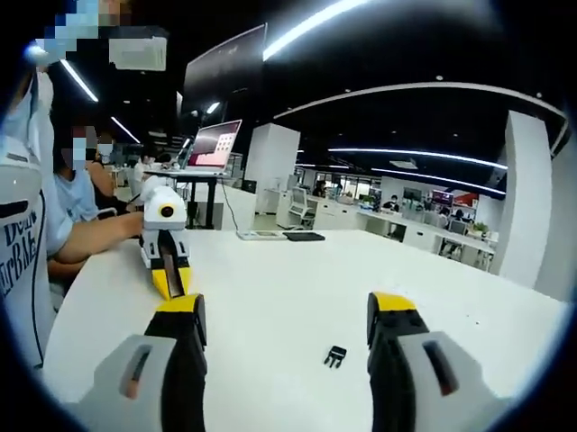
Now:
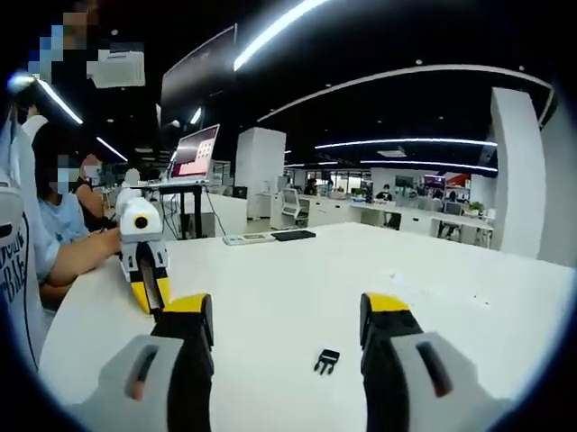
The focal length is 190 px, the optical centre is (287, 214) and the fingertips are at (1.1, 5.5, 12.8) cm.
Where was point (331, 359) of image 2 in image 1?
[339, 355]
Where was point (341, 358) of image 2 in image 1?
[347, 355]
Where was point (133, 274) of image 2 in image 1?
[154, 261]
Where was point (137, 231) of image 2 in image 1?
[162, 219]
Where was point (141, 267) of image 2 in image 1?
[162, 255]
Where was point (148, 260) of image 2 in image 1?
[168, 248]
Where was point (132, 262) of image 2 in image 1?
[154, 249]
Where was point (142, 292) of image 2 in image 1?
[163, 280]
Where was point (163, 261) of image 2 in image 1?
[185, 251]
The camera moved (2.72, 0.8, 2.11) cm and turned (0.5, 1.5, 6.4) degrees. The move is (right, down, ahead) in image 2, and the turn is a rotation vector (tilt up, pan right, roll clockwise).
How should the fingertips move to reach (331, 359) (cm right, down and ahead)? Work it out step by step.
In image 1: (339, 355)
Lens distortion: too large to triangulate
Estimated depth ≈ 14.1 cm
Right of the camera ≈ 4.2 cm
Down from the camera ≈ 14.2 cm
From the fingertips = (right, down, depth) − fingertips = (4.2, 14.2, 14.1) − (1.1, 5.5, 12.8) = (3.1, 8.7, 1.3) cm
Between the fingers? no
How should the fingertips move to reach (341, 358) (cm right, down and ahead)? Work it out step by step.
In image 1: (347, 355)
Lens distortion: too large to triangulate
Estimated depth ≈ 14.3 cm
Right of the camera ≈ 5.4 cm
Down from the camera ≈ 14.5 cm
From the fingertips = (right, down, depth) − fingertips = (5.4, 14.5, 14.3) − (1.1, 5.5, 12.8) = (4.3, 9.0, 1.5) cm
Between the fingers? no
